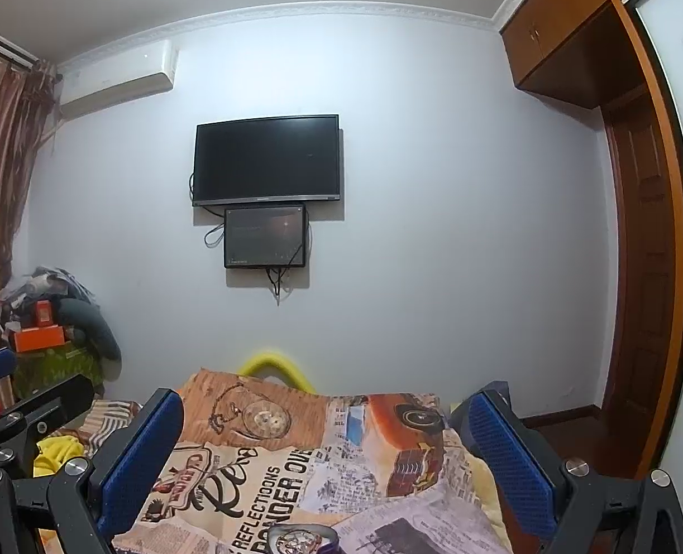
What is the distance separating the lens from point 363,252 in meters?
1.658

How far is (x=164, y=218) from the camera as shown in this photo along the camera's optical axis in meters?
1.623

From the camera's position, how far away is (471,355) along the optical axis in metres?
1.695

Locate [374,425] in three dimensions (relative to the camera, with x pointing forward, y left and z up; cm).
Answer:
(87.6, -9.3, -40.1)

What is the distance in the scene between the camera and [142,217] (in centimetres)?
161.8

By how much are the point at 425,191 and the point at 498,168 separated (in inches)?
18.19

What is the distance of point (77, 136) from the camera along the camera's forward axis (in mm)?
1586

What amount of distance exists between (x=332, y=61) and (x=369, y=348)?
1.542 metres

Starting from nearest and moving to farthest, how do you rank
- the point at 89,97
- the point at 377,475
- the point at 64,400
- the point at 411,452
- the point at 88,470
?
the point at 88,470 → the point at 64,400 → the point at 377,475 → the point at 411,452 → the point at 89,97

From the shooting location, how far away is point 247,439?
2.391ft

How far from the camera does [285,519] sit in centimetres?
44.0

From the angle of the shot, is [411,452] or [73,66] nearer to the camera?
[411,452]

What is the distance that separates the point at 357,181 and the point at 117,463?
65.57 inches

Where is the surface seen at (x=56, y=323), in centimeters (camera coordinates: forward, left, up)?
(126.3, 139.7, -20.5)

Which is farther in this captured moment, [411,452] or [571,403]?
[571,403]

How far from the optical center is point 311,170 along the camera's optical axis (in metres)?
1.571

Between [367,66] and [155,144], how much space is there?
123.1 centimetres

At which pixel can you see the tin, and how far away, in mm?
[303, 543], 365 mm
